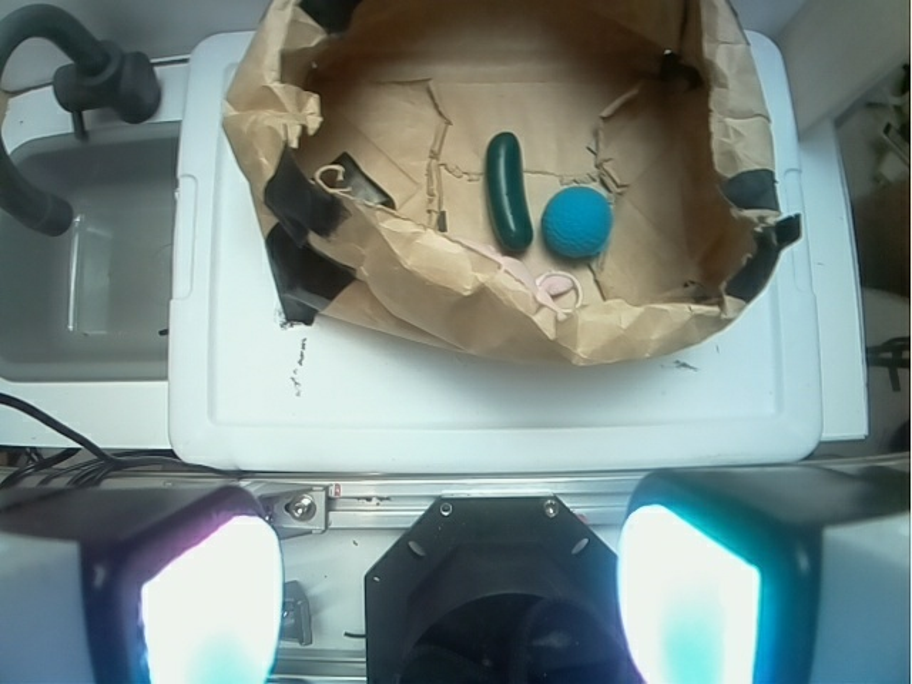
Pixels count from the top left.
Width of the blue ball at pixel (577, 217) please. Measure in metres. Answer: The physical width of the blue ball at pixel (577, 217) comes out to 0.041 m.
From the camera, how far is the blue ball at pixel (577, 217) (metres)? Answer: The blue ball at pixel (577, 217) has a depth from the camera of 0.275 m.
